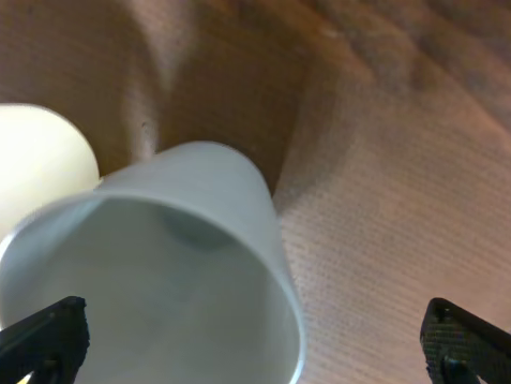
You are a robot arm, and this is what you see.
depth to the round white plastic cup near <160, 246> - 16cm
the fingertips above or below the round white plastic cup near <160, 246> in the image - below
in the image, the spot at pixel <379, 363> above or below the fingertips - below
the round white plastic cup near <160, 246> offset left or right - left: 4cm
